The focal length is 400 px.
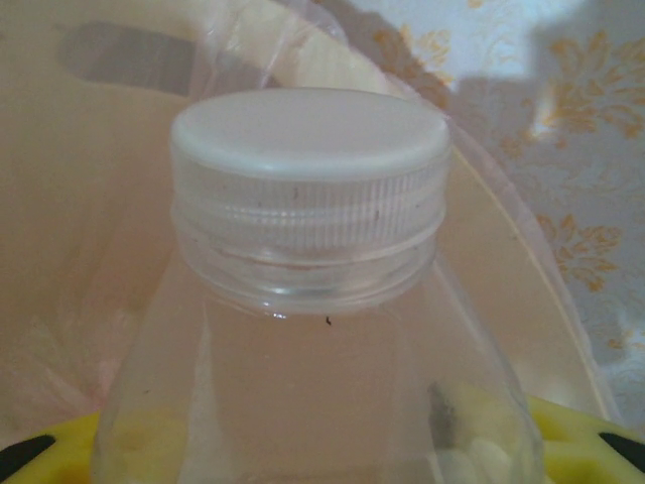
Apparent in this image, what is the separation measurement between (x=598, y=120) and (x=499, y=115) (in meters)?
0.046

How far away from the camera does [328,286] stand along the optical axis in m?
0.111

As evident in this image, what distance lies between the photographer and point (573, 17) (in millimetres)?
181

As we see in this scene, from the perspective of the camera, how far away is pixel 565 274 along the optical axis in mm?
243

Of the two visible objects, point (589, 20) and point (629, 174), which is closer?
point (589, 20)

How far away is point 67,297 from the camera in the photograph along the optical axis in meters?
0.182

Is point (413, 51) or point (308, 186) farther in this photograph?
point (413, 51)

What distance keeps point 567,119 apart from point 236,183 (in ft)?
0.616

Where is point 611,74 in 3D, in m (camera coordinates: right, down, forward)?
(0.138, -0.079, 0.184)

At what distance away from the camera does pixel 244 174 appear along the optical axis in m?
0.097

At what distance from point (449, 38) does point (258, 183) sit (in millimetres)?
171

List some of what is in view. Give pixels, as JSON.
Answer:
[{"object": "white cap", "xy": [310, 136]}]

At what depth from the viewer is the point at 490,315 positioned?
0.170m

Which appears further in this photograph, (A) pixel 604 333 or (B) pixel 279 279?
(A) pixel 604 333

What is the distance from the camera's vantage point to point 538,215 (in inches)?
9.20

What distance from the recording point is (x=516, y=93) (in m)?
0.208

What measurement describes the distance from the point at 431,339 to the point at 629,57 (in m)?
0.166

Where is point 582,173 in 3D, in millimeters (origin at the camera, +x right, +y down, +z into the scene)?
(142, -37, 211)
